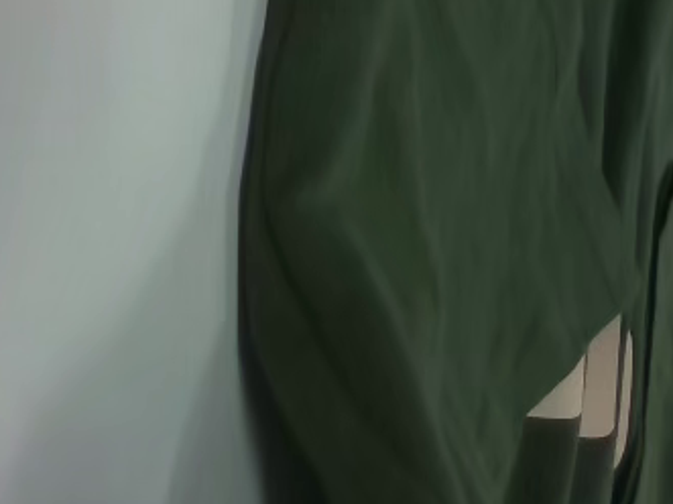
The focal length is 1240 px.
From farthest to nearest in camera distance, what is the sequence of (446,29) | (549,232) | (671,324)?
(671,324)
(549,232)
(446,29)

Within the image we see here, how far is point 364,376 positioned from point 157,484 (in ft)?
0.14

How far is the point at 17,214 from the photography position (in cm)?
15.9

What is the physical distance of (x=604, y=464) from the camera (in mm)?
366

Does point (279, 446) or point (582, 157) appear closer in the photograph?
point (279, 446)

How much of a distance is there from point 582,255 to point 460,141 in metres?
0.09

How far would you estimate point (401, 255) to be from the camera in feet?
0.78

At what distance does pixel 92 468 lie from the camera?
171mm

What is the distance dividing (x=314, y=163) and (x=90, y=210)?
0.05 meters

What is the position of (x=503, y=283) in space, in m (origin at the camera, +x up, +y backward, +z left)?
(-0.008, -0.309, -0.041)

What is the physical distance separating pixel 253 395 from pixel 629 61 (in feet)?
0.77

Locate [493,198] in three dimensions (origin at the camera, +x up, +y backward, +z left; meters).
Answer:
(0.013, -0.300, -0.038)

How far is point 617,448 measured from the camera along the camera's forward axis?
0.38 metres

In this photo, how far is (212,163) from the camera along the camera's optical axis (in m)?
0.20

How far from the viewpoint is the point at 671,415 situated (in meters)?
0.44

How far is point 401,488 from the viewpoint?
214mm

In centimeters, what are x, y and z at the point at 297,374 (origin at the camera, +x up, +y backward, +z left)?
(-2.1, -21.0, 0.7)

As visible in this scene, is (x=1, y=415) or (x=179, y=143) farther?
(x=179, y=143)

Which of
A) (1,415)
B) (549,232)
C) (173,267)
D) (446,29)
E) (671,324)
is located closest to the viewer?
(1,415)

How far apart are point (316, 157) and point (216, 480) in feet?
0.19

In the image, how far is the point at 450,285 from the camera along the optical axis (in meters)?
0.27

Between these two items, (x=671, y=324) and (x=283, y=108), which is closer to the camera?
(x=283, y=108)

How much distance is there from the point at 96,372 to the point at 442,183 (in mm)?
117
